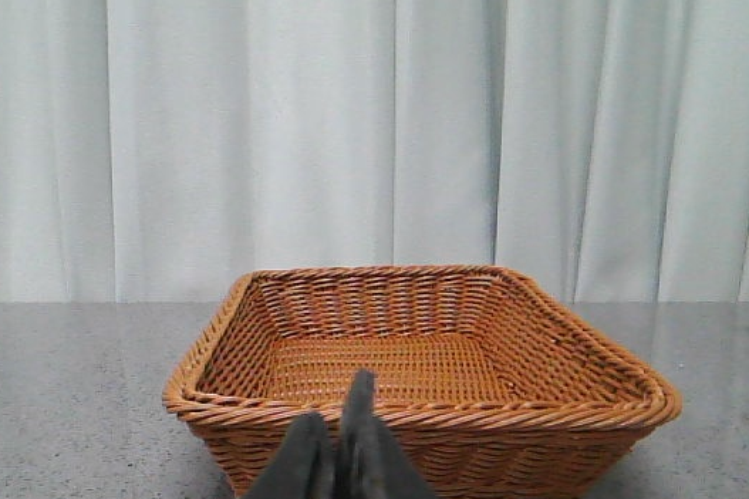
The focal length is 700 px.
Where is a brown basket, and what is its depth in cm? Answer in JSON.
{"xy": [458, 424], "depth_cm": 30.1}
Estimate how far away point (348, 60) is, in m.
0.734
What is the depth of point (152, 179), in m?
0.768
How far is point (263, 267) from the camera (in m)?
0.801
